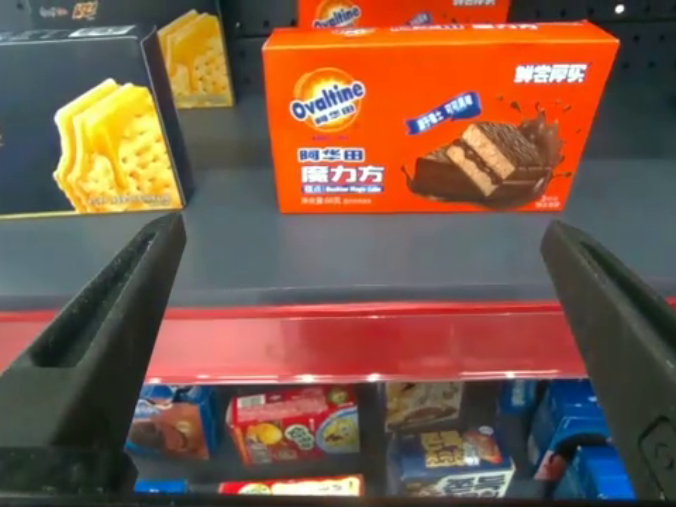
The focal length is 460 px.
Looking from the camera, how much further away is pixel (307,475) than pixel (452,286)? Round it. 34 cm
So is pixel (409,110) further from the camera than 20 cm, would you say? yes
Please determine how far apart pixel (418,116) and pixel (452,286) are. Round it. 9 cm
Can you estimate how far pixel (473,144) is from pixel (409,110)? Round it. 4 cm
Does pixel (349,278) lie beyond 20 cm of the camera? yes
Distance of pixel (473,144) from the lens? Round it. 26 cm
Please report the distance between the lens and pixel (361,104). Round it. 24 cm
